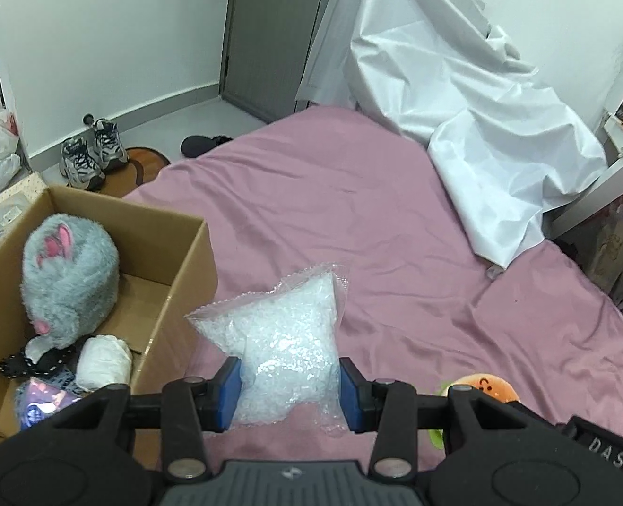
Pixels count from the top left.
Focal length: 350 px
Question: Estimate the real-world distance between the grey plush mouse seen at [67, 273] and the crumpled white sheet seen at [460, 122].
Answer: 0.609 m.

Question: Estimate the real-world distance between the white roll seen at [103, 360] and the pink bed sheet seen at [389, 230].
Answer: 0.319 m.

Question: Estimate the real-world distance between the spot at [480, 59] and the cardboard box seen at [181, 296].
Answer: 0.760 m.

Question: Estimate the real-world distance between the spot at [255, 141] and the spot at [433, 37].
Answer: 0.466 m.

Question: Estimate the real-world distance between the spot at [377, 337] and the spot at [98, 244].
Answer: 0.238 m.

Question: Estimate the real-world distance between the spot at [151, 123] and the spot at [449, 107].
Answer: 1.155 m.

